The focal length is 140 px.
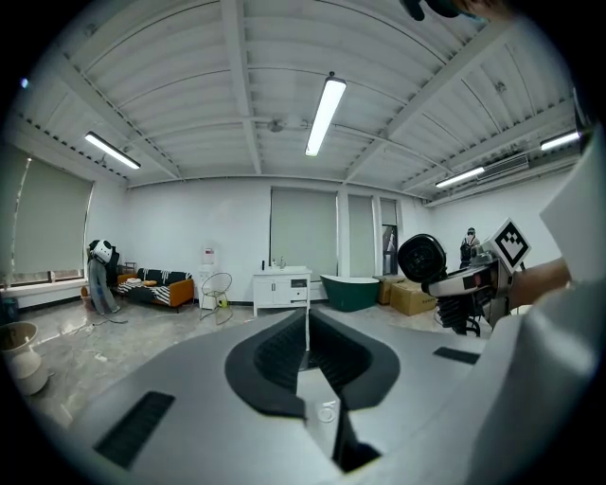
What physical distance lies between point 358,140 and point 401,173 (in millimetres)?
1611

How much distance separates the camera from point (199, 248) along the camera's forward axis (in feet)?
8.309

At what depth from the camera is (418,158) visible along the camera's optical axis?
82.05 inches

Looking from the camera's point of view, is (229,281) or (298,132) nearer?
(298,132)

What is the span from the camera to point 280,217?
119.32 inches

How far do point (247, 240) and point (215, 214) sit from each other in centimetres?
88.4

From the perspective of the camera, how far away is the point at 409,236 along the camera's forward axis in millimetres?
3356

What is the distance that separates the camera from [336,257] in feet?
10.458

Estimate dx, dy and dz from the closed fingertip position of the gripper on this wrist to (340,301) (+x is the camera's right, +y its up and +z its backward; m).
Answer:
(0.650, -1.018, -2.276)

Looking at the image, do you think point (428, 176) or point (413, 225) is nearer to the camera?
point (428, 176)

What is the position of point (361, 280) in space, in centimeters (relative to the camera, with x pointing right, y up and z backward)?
(117.3, -79.7, -272.4)

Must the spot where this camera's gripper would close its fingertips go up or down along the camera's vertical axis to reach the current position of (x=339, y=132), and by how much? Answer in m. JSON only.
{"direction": "up", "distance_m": 1.698}

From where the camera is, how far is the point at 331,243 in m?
3.193

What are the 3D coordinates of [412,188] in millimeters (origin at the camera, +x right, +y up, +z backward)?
(3005, 1460, -3242)

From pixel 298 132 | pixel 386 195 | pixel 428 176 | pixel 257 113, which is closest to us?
pixel 257 113

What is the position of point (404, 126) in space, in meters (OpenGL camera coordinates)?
(1.277, 1.457, -1.271)

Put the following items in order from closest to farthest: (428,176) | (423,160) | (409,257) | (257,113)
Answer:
(409,257) < (257,113) < (423,160) < (428,176)

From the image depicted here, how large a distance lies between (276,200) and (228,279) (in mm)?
1946

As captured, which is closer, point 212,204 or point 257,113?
point 257,113

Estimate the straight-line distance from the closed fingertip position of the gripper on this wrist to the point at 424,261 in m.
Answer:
0.178

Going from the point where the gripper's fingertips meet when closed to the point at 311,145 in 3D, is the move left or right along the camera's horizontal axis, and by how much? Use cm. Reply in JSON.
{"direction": "right", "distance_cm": 9.3}

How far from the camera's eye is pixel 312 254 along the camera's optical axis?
121.42 inches

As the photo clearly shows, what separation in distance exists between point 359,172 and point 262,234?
2.534 meters

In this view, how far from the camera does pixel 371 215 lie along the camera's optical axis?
3395 mm

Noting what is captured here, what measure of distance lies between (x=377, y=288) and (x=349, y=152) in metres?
2.627

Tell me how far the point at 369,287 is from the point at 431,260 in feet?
8.746

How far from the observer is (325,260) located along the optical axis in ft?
10.267
